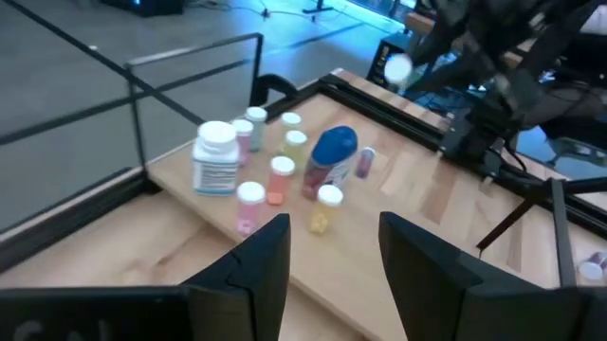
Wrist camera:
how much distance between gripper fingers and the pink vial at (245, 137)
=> approx 29.4 cm
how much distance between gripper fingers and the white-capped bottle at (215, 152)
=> approx 24.3 cm
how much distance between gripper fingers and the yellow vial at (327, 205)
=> approx 21.6 cm
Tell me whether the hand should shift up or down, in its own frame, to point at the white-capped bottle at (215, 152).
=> down
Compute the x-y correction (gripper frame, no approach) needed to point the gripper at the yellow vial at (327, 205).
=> 1.1 cm to the right; 8.7 cm down
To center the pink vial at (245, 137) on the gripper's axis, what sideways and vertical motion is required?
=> 8.8 cm to the left; 3.4 cm down
